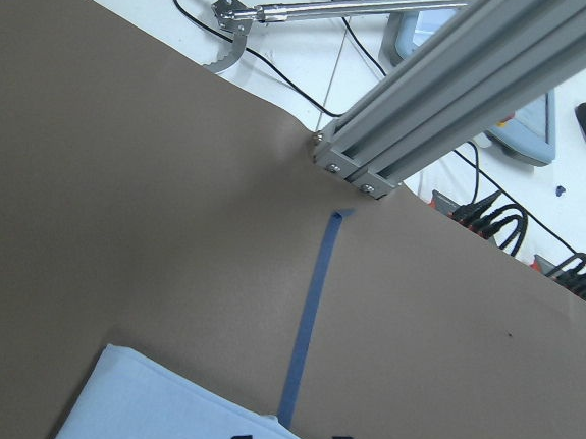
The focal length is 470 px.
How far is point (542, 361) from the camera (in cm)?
39.7
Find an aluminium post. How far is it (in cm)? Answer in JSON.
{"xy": [443, 85], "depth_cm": 27.4}
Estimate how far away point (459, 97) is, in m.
0.276
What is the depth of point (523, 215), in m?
0.481
